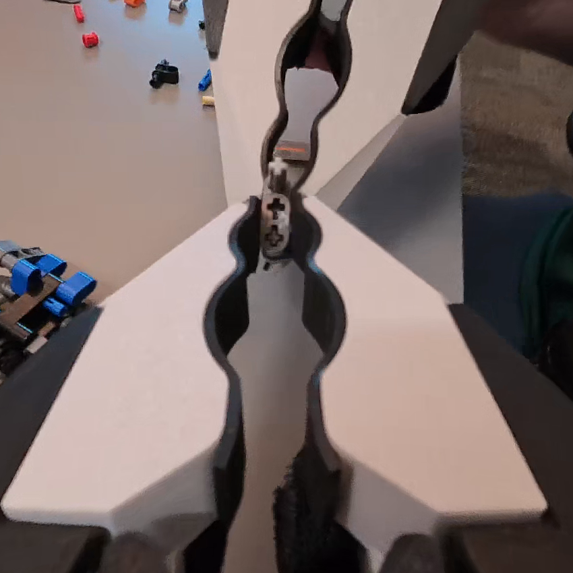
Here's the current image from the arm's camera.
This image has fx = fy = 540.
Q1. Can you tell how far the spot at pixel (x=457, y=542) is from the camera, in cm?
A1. Maybe 6 centimeters.

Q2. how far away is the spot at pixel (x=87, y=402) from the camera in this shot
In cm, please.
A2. Around 8 centimeters.

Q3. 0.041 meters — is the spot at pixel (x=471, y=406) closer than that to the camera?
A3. no

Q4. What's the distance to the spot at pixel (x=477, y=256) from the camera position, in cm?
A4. Close to 39 centimeters.

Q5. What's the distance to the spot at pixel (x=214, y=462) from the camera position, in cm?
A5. 7 centimeters, roughly.

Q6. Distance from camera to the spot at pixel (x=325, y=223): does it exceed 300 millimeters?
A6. no

